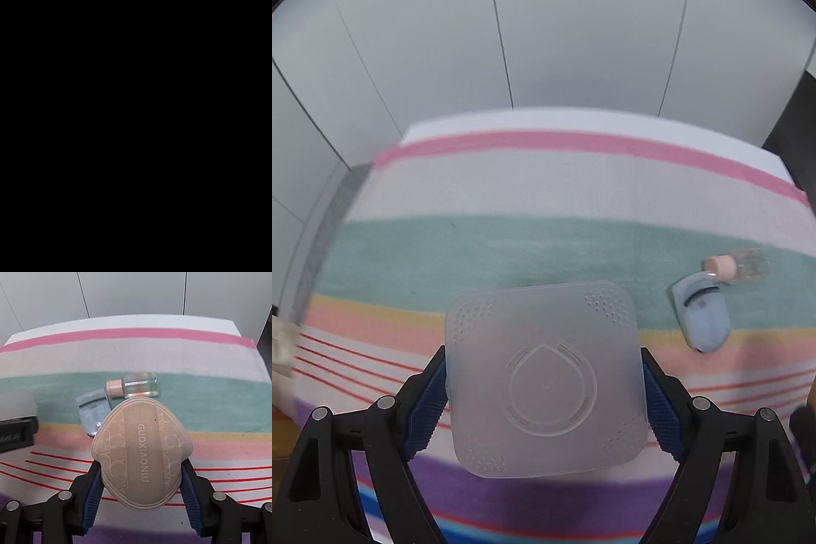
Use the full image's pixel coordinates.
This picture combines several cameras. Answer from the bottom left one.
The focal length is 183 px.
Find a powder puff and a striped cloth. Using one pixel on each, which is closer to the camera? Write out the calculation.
Powder puff: pixel (142, 455), depth ≈ 10.6 cm
Striped cloth: pixel (198, 411), depth ≈ 21.0 cm
Compare the depths: 10.6 < 21.0
Closer: powder puff
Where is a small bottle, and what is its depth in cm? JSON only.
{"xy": [139, 384], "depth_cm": 22.0}
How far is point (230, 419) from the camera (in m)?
0.202
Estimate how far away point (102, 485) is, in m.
0.105
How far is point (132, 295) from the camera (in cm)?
69.7
